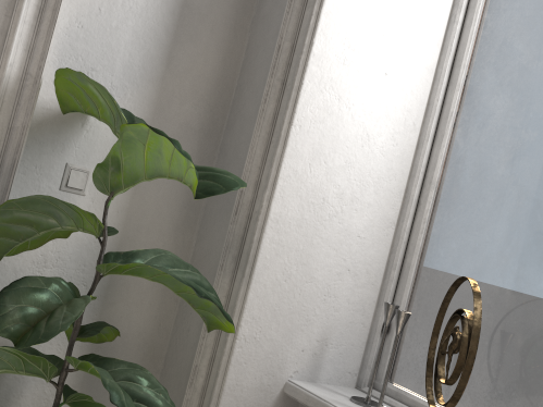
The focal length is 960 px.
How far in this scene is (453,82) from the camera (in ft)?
9.52

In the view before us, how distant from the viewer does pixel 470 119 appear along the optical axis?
9.30 feet

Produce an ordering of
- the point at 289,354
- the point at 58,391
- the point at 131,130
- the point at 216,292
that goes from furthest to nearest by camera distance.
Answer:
the point at 289,354, the point at 216,292, the point at 58,391, the point at 131,130

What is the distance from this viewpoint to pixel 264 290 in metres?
2.72

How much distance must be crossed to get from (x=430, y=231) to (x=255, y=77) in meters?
0.70

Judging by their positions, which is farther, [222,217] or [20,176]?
[222,217]

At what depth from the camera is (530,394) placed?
2.46 meters

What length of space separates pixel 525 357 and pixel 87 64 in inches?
56.3

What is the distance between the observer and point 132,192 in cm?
286

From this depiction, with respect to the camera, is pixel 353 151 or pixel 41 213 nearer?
pixel 41 213

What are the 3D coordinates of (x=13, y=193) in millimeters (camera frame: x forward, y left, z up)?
(2670, 714, 29)

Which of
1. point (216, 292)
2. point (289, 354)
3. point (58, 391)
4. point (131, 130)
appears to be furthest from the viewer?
point (289, 354)

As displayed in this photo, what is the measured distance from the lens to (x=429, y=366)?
8.55ft

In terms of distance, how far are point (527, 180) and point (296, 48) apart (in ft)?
2.42

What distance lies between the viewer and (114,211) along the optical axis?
284 centimetres

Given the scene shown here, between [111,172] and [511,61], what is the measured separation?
1184mm

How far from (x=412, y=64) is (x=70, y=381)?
4.52 feet

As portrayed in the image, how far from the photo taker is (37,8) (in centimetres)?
262

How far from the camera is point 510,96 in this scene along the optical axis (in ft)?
8.93

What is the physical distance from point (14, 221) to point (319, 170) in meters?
0.85

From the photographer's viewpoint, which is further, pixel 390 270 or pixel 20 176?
pixel 390 270

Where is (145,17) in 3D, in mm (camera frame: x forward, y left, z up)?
(2797, 369, 543)

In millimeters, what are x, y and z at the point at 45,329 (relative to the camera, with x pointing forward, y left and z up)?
(2161, 503, -278)
